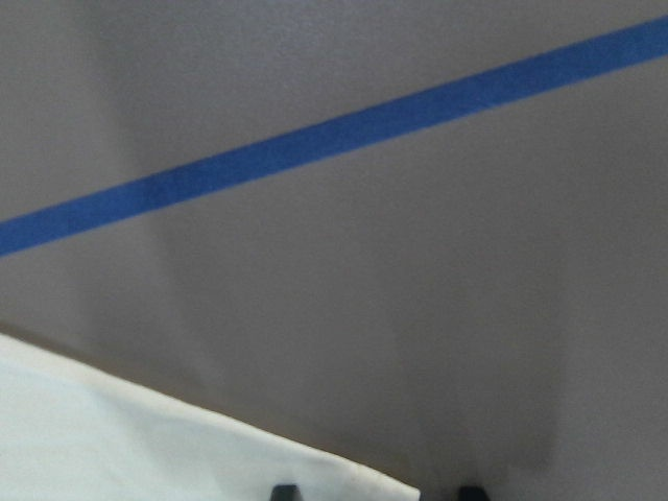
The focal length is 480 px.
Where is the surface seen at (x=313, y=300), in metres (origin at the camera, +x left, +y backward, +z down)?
(0.006, -0.143, 0.015)

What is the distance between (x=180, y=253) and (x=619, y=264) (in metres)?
0.127

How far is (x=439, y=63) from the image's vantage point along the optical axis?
0.437 feet

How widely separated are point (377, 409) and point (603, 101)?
0.356 ft

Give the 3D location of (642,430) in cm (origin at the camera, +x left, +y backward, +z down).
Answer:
(-9.0, -14.1, 5.4)

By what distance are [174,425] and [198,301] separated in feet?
0.131

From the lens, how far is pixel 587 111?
132 mm

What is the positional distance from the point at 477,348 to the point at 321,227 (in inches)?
2.28

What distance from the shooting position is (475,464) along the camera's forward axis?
5.75 inches

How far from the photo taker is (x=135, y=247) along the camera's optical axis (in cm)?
14.5

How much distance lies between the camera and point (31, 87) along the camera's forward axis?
142 millimetres

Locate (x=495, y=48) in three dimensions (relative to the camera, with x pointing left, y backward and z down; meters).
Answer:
(-0.044, -0.132, -0.055)

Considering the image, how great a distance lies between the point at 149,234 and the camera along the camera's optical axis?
0.144m

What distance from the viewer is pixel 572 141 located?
13.3 cm

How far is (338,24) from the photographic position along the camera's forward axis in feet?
0.440

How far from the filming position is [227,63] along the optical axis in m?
0.137

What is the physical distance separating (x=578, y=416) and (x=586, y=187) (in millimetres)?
67

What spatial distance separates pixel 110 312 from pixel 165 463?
1.99 inches
